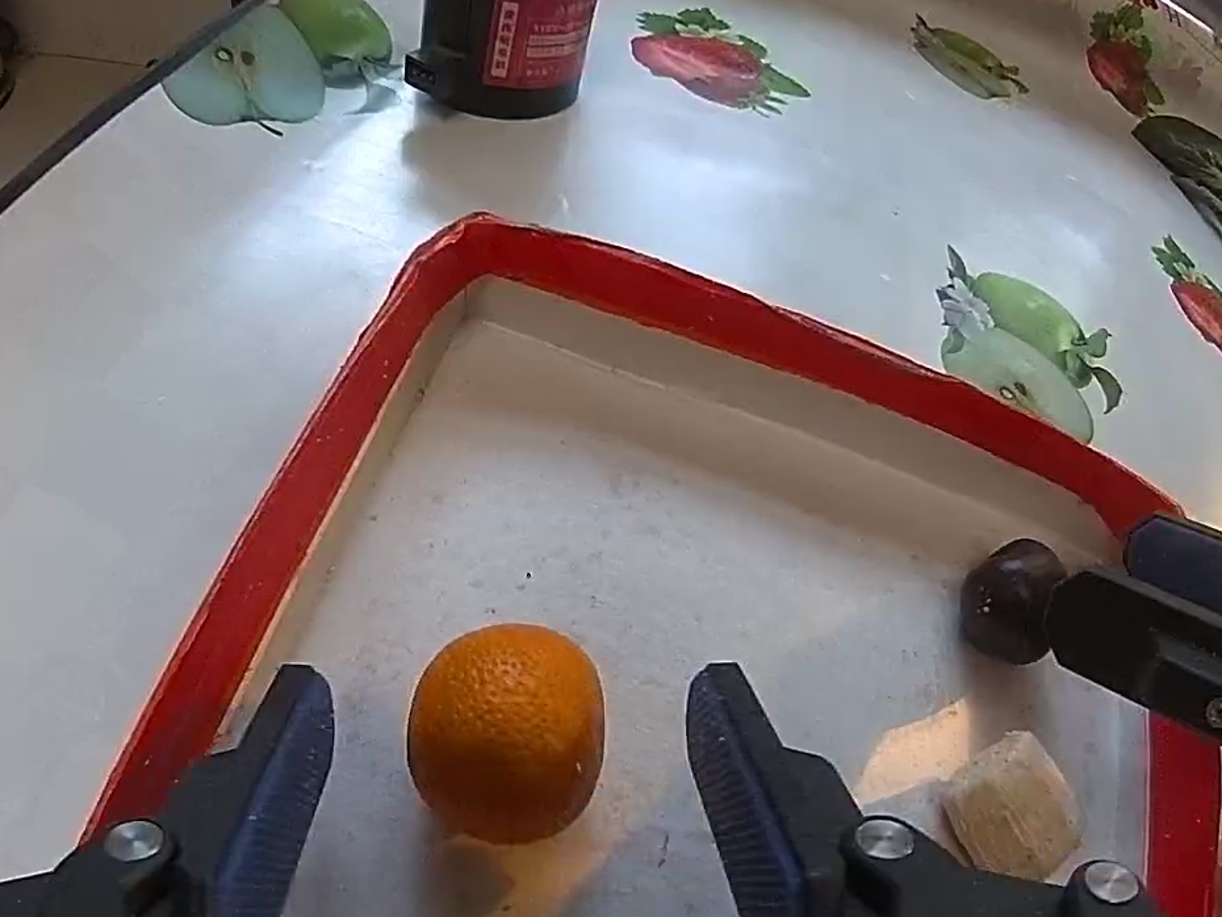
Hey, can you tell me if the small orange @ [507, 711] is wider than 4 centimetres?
no
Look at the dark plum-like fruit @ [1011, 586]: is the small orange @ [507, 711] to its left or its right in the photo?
left
